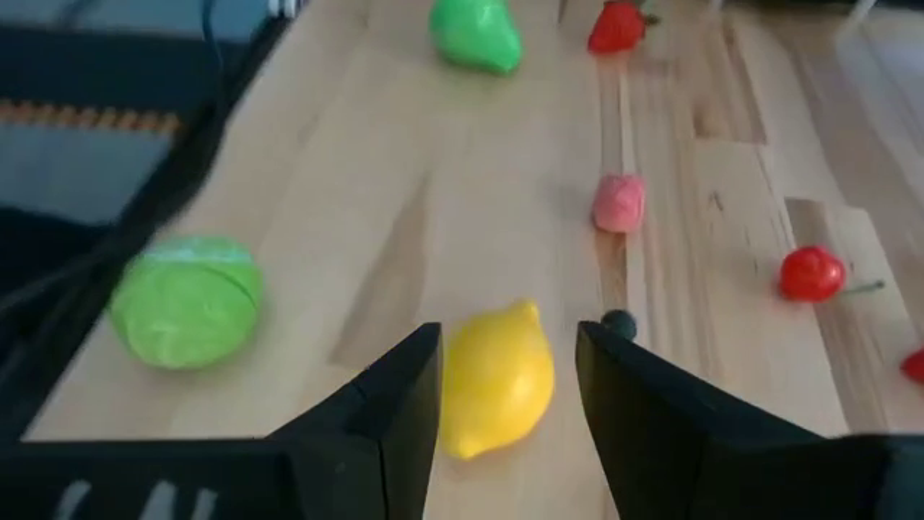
**Question:** Counting pixel columns from the left edge, does the yellow lemon sit in a lower-numbered column than the red cherry located at (813,273)?
**Answer:** yes

**Question:** Taking horizontal pixel position as a number rising toward the right, does the yellow lemon score higher than the red cherry located at (813,273)?
**Answer:** no

